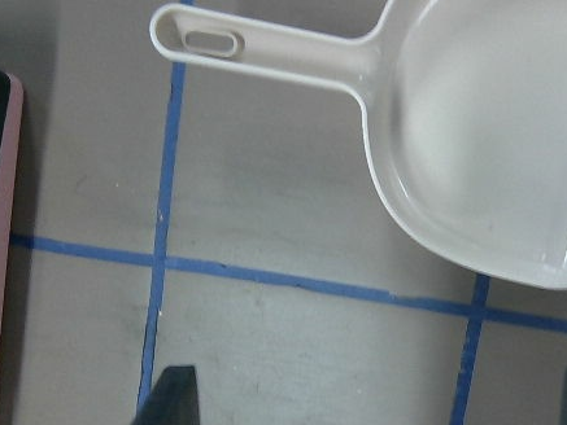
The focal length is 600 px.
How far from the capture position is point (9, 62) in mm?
496

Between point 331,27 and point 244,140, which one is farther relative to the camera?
point 244,140

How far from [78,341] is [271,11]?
11.89 inches

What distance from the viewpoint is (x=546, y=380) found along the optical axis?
424mm

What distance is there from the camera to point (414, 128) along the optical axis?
439 millimetres

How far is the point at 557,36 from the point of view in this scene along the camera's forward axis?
42.1 cm

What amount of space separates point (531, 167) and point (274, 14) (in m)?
0.22

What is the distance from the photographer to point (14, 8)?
491mm

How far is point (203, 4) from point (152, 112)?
0.294ft

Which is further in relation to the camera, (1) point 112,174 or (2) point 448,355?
(1) point 112,174

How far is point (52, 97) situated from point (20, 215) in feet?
0.33

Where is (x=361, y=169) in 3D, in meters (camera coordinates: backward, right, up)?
(-0.448, 0.058, 0.032)

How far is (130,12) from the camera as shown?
0.48 m

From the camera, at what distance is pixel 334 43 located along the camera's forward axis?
42.5cm

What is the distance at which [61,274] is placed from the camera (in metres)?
0.50

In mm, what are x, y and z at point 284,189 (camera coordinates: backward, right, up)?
(-460, 1, 17)

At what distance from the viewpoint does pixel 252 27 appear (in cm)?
42.9

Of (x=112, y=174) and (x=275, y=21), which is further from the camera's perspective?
(x=112, y=174)

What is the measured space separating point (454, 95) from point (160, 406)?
0.37 m

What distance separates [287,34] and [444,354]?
260 millimetres

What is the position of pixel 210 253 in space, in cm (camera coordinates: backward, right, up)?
(-47.6, -5.7, -3.2)
